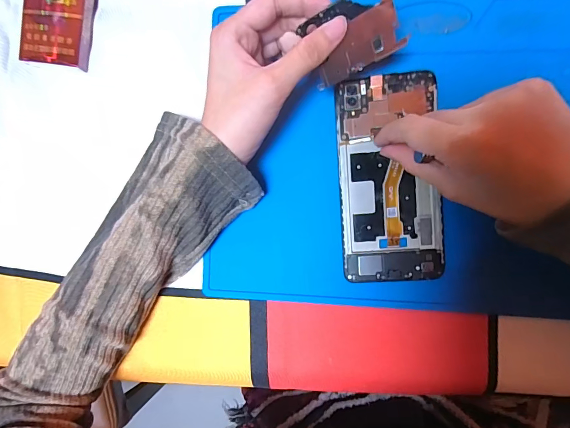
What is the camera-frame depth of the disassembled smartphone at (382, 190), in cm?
26.4
